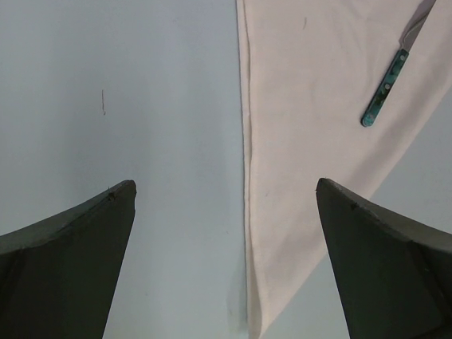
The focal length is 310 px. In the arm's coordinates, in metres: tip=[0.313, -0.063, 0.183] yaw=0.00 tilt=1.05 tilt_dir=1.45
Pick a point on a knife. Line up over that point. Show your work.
Knife: pixel (414, 25)
Spot straight below the gripper: (192, 193)
Error right in the picture: about 0.283 m
Error up in the picture: about 0.211 m
Picture right, in the arm's axes = (cos(yaw), sin(yaw)) = (cos(0.00), sin(0.00)) = (1.000, 0.000)
Picture up, in the arm's axes = (-sin(yaw), cos(yaw)) = (0.000, 1.000)
Move = error right * picture right + error up * picture up = 0.283 * (1.000, 0.000) + 0.211 * (0.000, 1.000) = (0.283, 0.211) m
Target = tip + move = (0.313, -0.063) + (0.283, 0.211) = (0.596, 0.148) m
Distance to move = sqrt(0.283^2 + 0.211^2) = 0.353 m
Lined up to begin with (within 0.02 m)? 0.353 >= 0.02, so no
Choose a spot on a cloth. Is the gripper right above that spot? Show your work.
Cloth: pixel (324, 19)
Spot straight below the gripper: (192, 193)
Error right in the picture: about 0.155 m
Error up in the picture: about 0.204 m
Picture right, in the arm's axes = (cos(yaw), sin(yaw)) = (cos(0.00), sin(0.00)) = (1.000, 0.000)
Picture up, in the arm's axes = (-sin(yaw), cos(yaw)) = (0.000, 1.000)
Move = error right * picture right + error up * picture up = 0.155 * (1.000, 0.000) + 0.204 * (0.000, 1.000) = (0.155, 0.204) m
Target = tip + move = (0.313, -0.063) + (0.155, 0.204) = (0.468, 0.141) m
Distance to move = sqrt(0.155^2 + 0.204^2) = 0.256 m
Lined up (within 0.02 m)? 0.256 >= 0.02, so no
